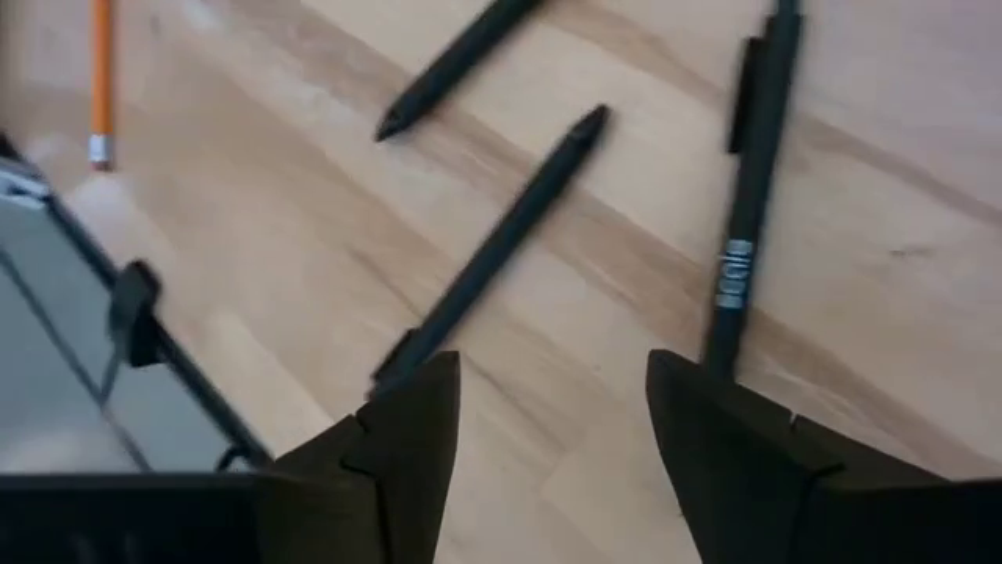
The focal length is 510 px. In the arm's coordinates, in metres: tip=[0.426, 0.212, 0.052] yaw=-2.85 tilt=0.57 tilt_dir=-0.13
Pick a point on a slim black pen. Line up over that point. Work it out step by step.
Slim black pen: pixel (771, 55)
Where the gripper would land: (626, 325)
Error right in the image ≈ 0.035 m
Error up in the image ≈ 0.074 m
Image right, in the arm's axes = (cos(yaw), sin(yaw)) = (cos(-2.85), sin(-2.85)) = (-0.958, -0.287)
Image up, in the arm's axes = (-sin(yaw), cos(yaw)) = (0.287, -0.958)
Move = error right × image right + error up × image up = 0.035 × (-0.958, -0.287) + 0.074 × (0.287, -0.958) = (-0.012, -0.081) m
Target = tip + move = (0.426, 0.212) + (-0.012, -0.081) = (0.414, 0.131) m
Length of the move = √((-0.012)² + (-0.081)²) = 0.082 m
Lined up already (within 0.02 m)? 0.082 ≥ 0.02, so no
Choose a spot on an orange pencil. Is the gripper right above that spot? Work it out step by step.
Orange pencil: pixel (102, 130)
Where the gripper would land: (626, 325)
Error right in the image ≈ -0.295 m
Error up in the image ≈ 0.080 m
Image right, in the arm's axes = (cos(yaw), sin(yaw)) = (cos(-2.85), sin(-2.85)) = (-0.958, -0.287)
Image up, in the arm's axes = (-sin(yaw), cos(yaw)) = (0.287, -0.958)
Move = error right × image right + error up × image up = -0.295 × (-0.958, -0.287) + 0.080 × (0.287, -0.958) = (0.306, 0.008) m
Target = tip + move = (0.426, 0.212) + (0.306, 0.008) = (0.732, 0.220) m
Length of the move = √(0.306² + 0.008²) = 0.306 m
Lined up (within 0.02 m)? 0.306 ≥ 0.02, so no
